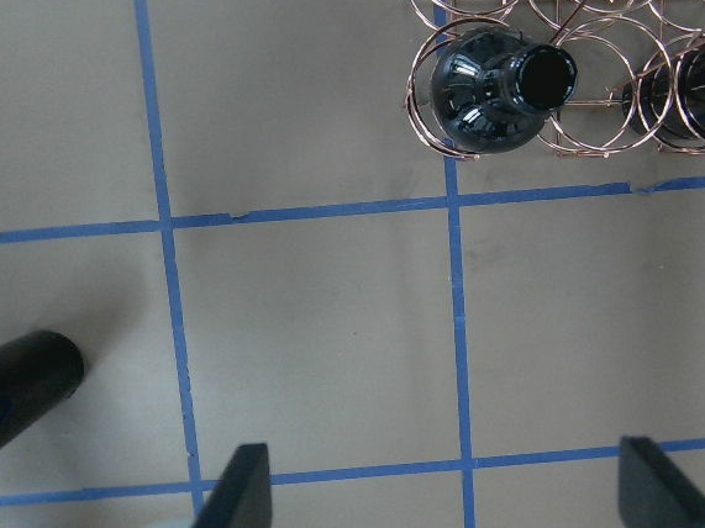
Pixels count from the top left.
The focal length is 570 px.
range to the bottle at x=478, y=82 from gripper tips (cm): 20.7
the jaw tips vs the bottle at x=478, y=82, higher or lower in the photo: lower
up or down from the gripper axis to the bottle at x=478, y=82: up
